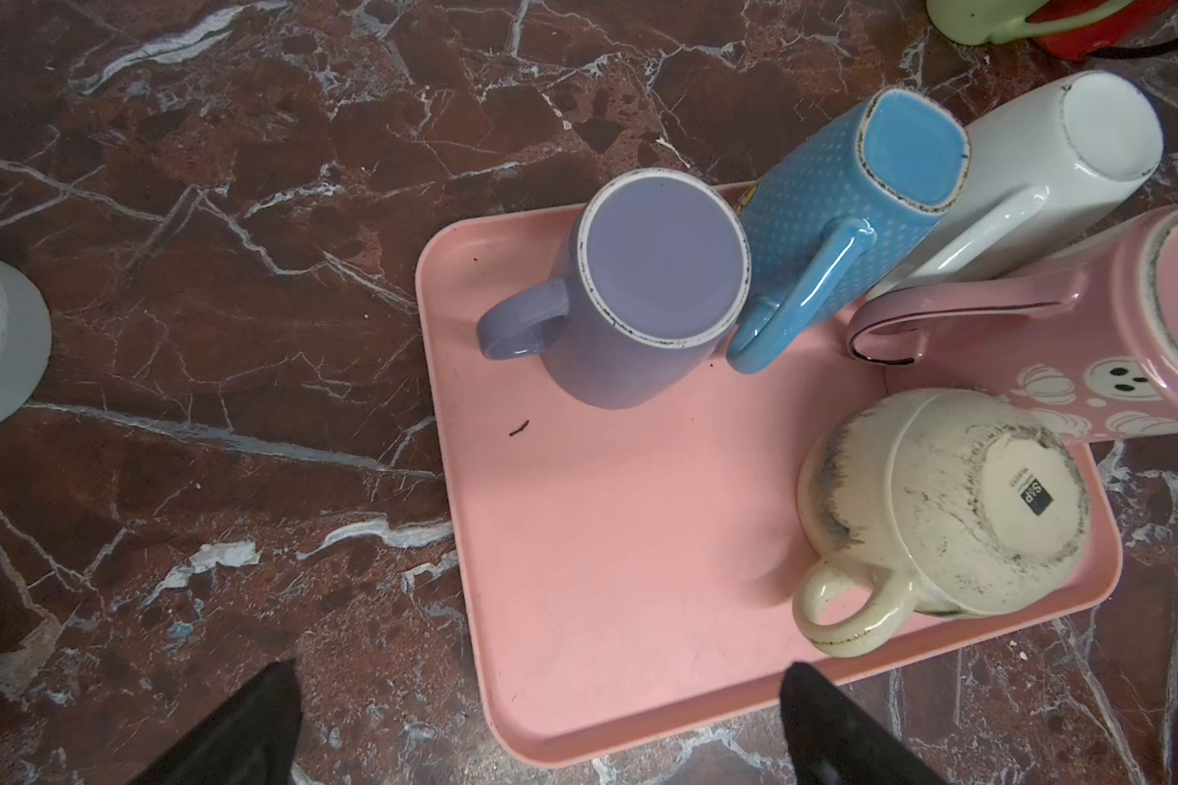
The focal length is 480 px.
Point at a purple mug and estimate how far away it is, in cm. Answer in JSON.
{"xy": [640, 293], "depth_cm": 19.1}
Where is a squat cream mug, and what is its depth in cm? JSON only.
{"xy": [949, 506], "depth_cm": 19.3}
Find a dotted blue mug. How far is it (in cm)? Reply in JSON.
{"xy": [846, 190], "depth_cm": 19.4}
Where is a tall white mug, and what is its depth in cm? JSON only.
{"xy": [1046, 162], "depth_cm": 21.2}
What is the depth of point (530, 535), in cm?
25.4
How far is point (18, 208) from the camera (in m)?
0.254
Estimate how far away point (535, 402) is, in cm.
26.6
